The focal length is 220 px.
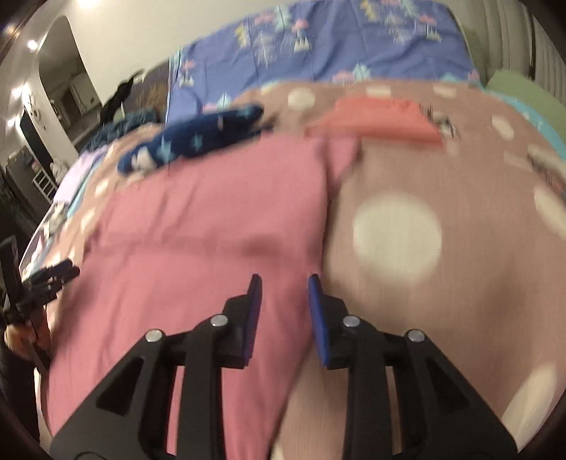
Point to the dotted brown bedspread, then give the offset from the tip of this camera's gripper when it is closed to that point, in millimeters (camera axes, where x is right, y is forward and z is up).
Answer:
[442,283], offset (100, -22, -1)

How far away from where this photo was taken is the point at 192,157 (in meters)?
0.36

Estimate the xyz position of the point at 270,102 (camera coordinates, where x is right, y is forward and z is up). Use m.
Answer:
(-0.036, 0.513, 0.323)

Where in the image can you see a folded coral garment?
[375, 119]

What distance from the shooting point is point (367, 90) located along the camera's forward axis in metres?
0.44

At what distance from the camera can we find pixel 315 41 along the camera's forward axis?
654mm

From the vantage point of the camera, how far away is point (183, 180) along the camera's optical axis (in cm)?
30.1

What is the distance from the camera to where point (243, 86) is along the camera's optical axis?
2.646 ft

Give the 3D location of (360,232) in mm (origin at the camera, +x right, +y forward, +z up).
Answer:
(54, 148, -6)

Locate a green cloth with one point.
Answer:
(524, 92)

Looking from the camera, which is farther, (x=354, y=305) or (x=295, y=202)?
(x=295, y=202)

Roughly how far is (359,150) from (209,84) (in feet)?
3.11

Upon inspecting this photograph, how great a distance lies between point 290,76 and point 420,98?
56.9 centimetres

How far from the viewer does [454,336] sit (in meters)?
0.08

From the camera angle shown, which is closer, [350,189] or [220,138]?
[350,189]

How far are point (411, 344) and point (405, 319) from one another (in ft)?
0.17

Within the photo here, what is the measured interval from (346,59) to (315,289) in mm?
918

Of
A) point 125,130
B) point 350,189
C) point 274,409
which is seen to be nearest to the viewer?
point 274,409

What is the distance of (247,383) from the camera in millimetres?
106

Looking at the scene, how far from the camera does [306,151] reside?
24.4 cm
